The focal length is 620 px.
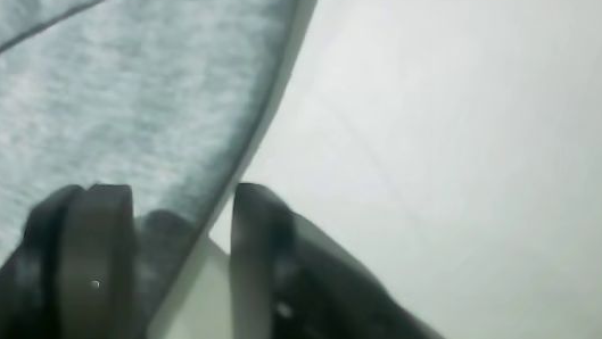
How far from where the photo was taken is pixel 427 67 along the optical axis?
0.435ft

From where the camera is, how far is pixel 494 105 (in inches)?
5.08

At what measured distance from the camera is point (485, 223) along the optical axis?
127 millimetres

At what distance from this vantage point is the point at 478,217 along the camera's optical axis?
0.13 meters

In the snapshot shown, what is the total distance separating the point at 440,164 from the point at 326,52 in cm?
3.3

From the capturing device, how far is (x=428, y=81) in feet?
0.43

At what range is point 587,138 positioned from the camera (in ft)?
0.41

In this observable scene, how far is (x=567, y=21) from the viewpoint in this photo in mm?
129

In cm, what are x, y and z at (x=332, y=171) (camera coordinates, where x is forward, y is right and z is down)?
(13.3, 0.6, 0.1)

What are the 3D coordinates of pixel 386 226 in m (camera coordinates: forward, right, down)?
(0.130, 0.017, 0.012)

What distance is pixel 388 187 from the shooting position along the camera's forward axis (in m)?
0.13

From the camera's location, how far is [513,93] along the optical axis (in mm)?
129

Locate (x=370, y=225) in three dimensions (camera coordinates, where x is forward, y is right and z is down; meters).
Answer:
(0.131, 0.014, 0.012)

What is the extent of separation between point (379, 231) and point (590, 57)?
0.162ft

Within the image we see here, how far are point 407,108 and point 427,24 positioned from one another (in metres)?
0.02
